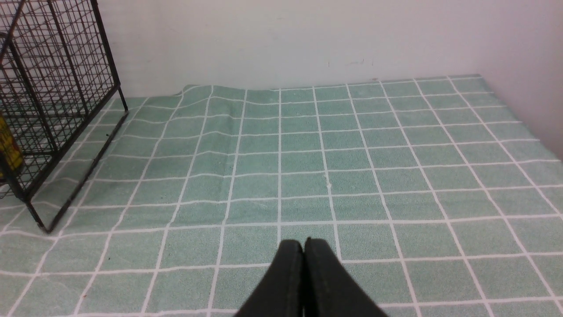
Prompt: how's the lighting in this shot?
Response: it's fairly soft and even, with no harsh shadows on the surface.

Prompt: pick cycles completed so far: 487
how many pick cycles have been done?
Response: 487 pick cycles have been completed so far.

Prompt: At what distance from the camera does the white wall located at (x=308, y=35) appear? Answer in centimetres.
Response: 55.5 cm.

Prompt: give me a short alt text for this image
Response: gripper over an empty gridded work surface

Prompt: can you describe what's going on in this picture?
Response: a green surface marked with a grid of pale lines stretches back to a plain, light wall. a dark gripper pokes in at the bottom, and there's a black wire mesh frame on the left with something yellowish behind it. nothing is sitting out on the open part of the grid.

